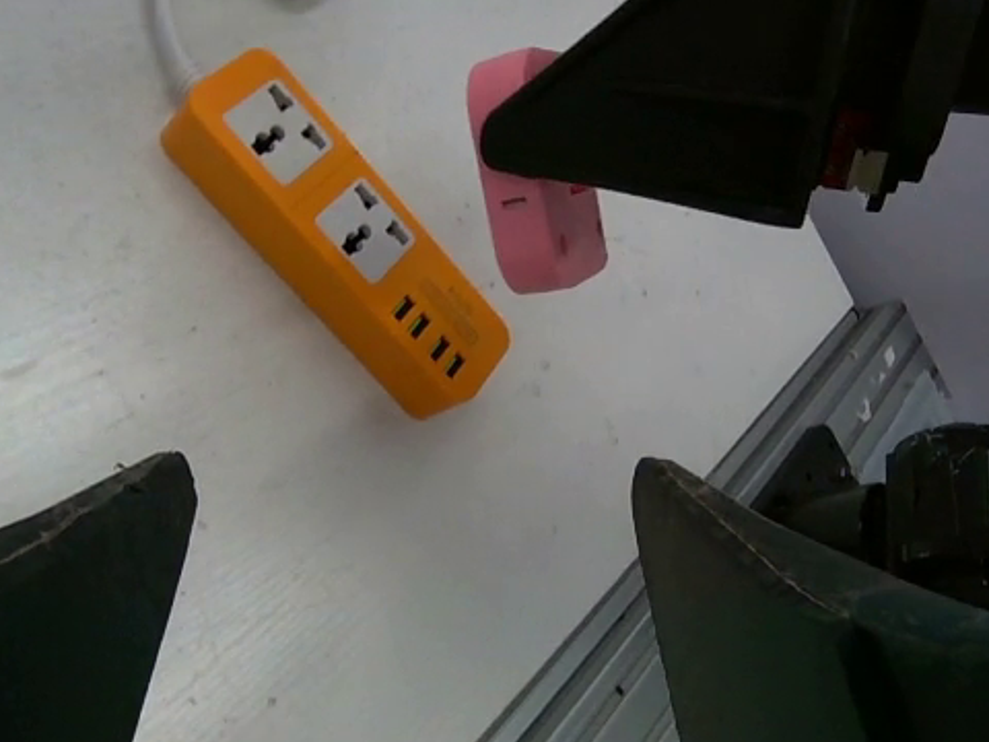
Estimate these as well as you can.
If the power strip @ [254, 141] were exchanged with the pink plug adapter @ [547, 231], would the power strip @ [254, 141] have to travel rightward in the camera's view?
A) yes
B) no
A) yes
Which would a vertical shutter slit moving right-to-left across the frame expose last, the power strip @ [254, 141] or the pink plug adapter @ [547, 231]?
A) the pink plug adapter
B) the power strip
B) the power strip
